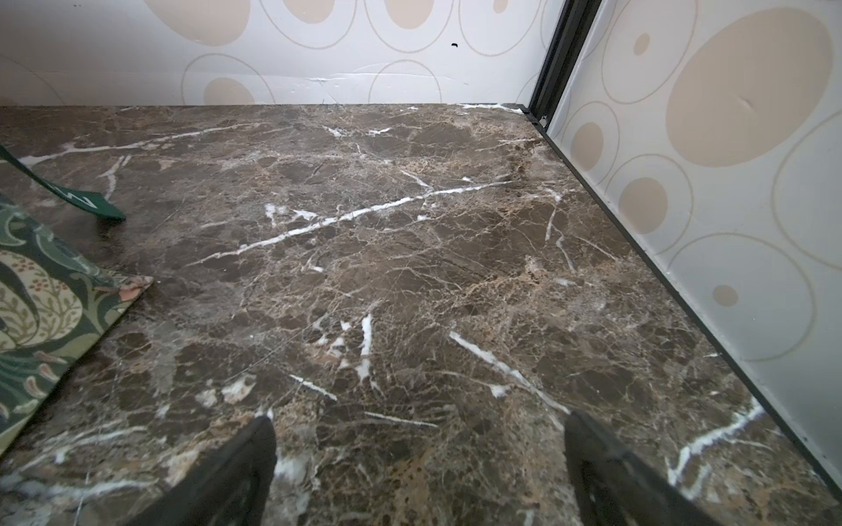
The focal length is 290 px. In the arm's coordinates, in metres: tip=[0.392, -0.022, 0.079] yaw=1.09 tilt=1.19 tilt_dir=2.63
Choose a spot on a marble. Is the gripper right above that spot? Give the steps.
Marble: at (410, 228)
Where the gripper would land: (409, 468)
Offset right in the image: about -0.004 m
Offset up in the image: about 0.156 m
Image right, in the arm's axes = (cos(yaw), sin(yaw)) = (cos(1.09), sin(1.09)) = (0.462, 0.887)
Image up, in the arm's axes = (-sin(yaw), cos(yaw)) = (-0.887, 0.462)
Move = offset right * image right + offset up * image up = -0.004 * (0.462, 0.887) + 0.156 * (-0.887, 0.462) = (-0.140, 0.069) m
New position = tip + move = (0.392, -0.022) + (-0.140, 0.069) = (0.252, 0.047) m
Length of the move = sqrt((-0.140)^2 + 0.069^2) = 0.156 m
Lined up (within 0.02 m)? 0.156 >= 0.02, so no
